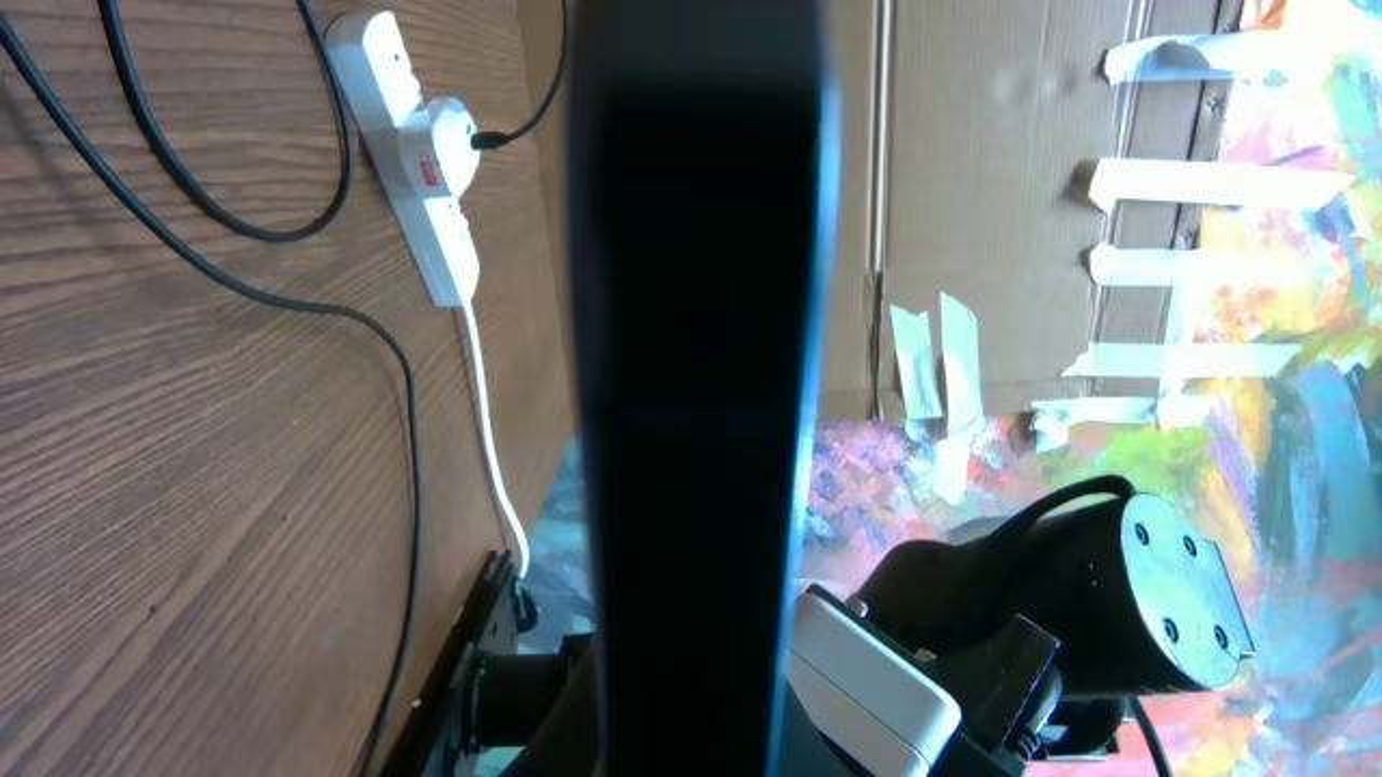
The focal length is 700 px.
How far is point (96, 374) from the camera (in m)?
0.245
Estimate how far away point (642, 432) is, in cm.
5.1
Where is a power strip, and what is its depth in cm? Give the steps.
Pixel: (415, 132)
Edges: (379, 171), (476, 129)
Apparent size = sqrt((476 - 379)^2 + (171 - 129)^2) = 106 px
True size ≈ 7.0 cm
Depth = focal length * true size / apparent size = 700 * 7.0 / 106 = 46.2 cm
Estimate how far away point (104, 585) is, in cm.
24.4
